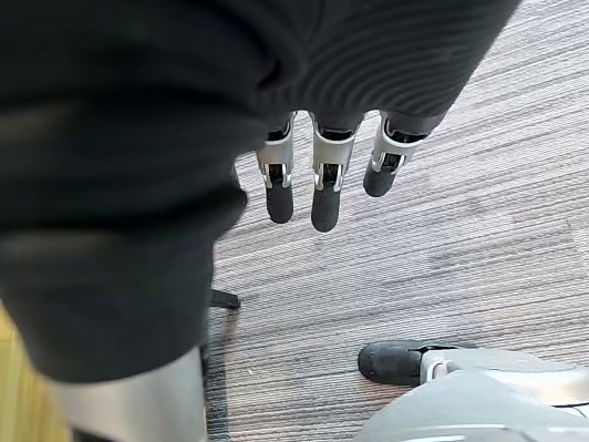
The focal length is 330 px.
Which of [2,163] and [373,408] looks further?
[373,408]

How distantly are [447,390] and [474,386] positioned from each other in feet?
0.069

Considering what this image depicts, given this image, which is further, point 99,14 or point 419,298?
point 419,298

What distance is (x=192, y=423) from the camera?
0.204 ft

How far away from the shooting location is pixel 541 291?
1.517 ft

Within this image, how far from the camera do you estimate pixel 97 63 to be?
0.037 m

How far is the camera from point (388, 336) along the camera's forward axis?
52.0cm

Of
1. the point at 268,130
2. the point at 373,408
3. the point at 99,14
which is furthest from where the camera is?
the point at 373,408

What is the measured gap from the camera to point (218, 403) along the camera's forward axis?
59.1 cm

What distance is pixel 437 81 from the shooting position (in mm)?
69

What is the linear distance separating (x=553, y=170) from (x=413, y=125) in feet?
1.749

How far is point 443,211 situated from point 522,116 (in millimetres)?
199

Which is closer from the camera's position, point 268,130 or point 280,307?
point 268,130

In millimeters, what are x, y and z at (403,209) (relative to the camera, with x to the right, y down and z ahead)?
(188, -19, 569)

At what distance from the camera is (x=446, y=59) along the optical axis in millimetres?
62

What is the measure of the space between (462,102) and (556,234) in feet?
0.878

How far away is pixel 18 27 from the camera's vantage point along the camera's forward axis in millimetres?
33

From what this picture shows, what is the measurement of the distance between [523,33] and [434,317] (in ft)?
1.692

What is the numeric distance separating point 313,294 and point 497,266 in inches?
11.49

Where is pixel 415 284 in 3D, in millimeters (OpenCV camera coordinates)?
(195, 101, 527)

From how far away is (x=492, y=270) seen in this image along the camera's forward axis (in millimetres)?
493

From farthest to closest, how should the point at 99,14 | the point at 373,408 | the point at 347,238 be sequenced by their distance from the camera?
the point at 347,238 → the point at 373,408 → the point at 99,14

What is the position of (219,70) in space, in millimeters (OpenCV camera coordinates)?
(-10, -20, 44)
